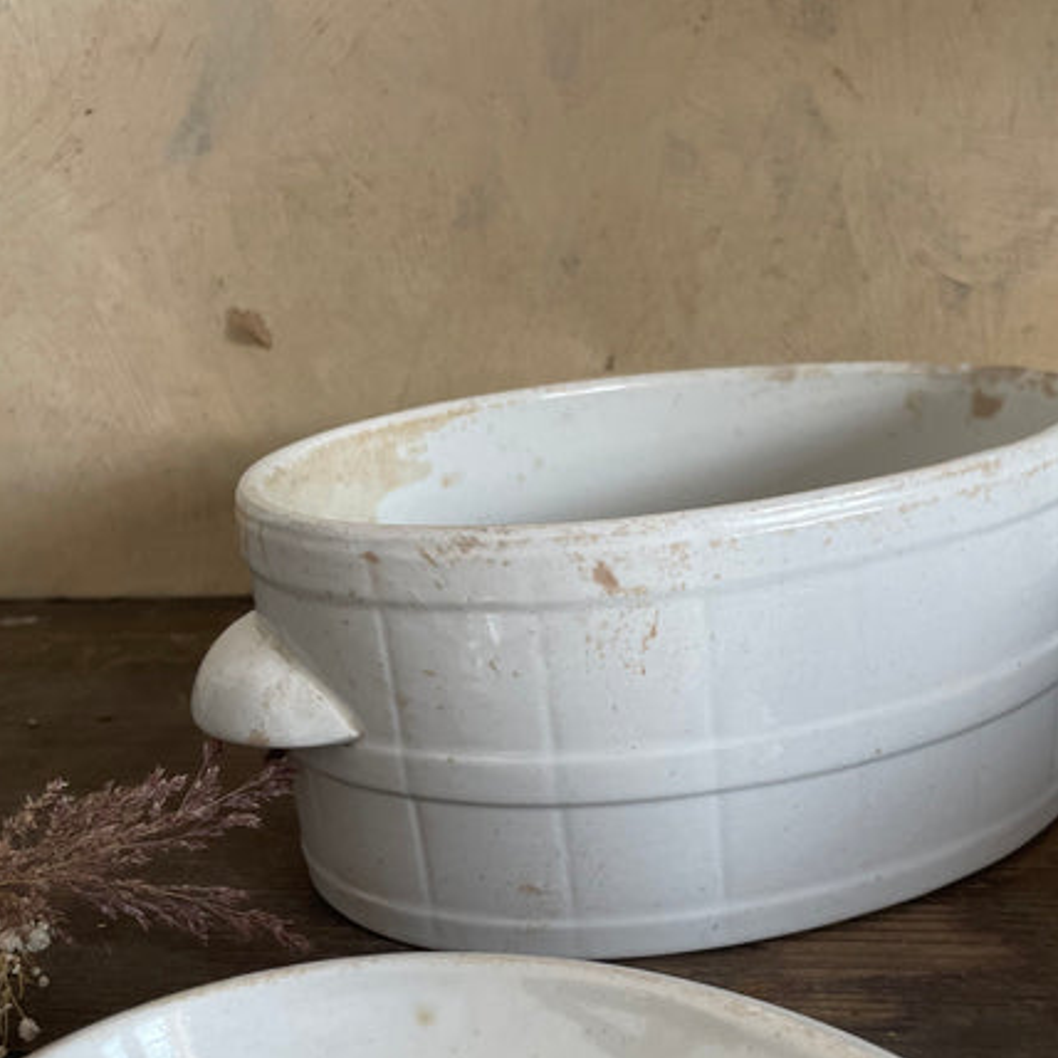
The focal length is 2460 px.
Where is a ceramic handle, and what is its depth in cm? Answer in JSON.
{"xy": [265, 693], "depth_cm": 54.3}
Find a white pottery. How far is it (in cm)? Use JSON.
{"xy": [676, 646], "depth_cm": 52.3}
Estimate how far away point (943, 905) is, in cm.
56.7
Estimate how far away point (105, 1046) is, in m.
0.412
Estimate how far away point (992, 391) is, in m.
0.642
